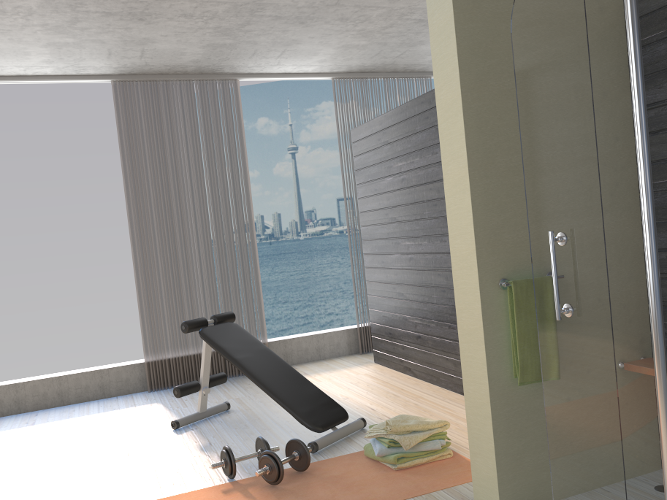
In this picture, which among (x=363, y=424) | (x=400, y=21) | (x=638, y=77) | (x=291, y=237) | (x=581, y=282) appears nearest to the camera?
(x=638, y=77)

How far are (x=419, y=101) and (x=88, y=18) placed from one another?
2282mm

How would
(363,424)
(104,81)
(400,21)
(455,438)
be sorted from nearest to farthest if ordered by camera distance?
1. (455,438)
2. (363,424)
3. (400,21)
4. (104,81)

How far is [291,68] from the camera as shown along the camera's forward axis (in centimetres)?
598

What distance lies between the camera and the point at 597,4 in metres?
1.91

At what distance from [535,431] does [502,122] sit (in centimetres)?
129

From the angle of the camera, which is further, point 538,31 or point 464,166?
point 464,166

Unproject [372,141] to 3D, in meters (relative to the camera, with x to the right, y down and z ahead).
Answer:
(0.33, -0.92, 5.48)

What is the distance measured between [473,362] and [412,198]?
238 centimetres

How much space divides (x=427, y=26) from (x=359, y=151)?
1210 mm

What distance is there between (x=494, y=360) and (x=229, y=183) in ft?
12.7

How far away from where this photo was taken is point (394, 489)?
9.92 feet

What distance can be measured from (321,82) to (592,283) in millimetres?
34552

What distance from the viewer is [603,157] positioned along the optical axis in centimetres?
194

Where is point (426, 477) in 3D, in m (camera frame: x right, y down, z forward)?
(0.45, 1.11, 3.13)

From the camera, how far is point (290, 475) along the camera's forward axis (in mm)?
3345

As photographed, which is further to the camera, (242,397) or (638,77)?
(242,397)

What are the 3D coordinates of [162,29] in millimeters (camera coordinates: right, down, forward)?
(-1193, -1539, 4567)

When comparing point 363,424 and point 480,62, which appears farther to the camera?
point 363,424

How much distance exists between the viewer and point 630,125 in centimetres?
184

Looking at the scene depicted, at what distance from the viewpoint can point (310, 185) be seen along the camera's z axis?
3564cm

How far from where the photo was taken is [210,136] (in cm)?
591

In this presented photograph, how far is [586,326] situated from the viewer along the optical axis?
6.85 ft
